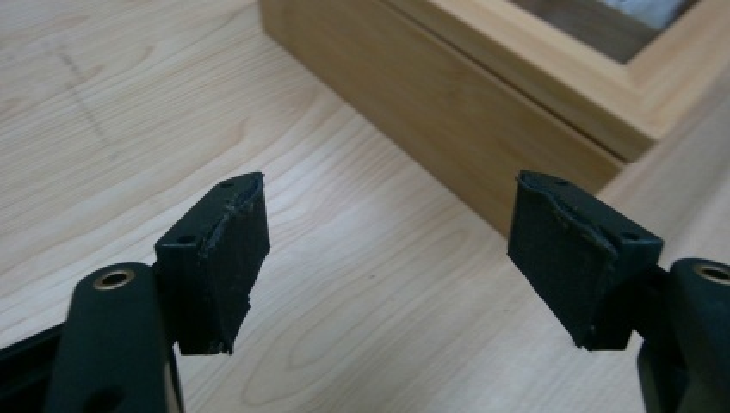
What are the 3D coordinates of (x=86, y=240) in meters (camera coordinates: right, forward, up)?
(-0.131, 0.175, -0.016)

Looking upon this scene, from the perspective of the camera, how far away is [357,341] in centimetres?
15.8

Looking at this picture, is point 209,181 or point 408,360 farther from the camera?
point 209,181

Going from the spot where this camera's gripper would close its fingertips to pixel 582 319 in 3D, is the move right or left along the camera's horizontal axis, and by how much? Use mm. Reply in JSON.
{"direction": "right", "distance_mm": 36}

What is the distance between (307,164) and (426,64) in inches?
3.23

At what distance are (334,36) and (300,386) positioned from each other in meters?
0.172

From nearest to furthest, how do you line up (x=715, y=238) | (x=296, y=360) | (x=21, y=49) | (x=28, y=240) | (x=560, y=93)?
(x=560, y=93) → (x=296, y=360) → (x=28, y=240) → (x=715, y=238) → (x=21, y=49)

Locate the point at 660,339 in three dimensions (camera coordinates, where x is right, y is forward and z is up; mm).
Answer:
(53, 66, -24)

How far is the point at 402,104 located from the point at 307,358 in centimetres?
12.7

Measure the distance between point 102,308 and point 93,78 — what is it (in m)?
0.233

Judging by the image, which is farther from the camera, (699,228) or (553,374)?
(699,228)

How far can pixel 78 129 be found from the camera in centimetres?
20.9

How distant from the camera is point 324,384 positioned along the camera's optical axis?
0.488 feet

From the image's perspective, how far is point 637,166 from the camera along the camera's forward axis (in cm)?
21.7

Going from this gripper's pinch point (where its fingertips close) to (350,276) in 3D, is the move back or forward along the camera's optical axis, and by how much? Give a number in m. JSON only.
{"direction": "forward", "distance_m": 0.062}

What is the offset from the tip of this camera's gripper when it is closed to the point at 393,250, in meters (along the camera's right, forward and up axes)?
(0.004, 0.069, -0.019)

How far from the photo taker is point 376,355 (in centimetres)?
15.6

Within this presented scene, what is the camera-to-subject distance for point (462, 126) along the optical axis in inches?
6.51

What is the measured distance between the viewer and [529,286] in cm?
17.5

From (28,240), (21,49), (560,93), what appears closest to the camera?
(560,93)

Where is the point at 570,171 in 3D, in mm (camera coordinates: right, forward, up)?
(75, 136, 13)

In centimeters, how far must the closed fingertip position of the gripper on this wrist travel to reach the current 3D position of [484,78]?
6.9

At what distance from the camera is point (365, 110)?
0.219m

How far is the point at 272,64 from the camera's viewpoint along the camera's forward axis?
0.807 feet

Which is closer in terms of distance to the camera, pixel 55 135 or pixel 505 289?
pixel 505 289

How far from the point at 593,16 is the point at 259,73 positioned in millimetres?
187
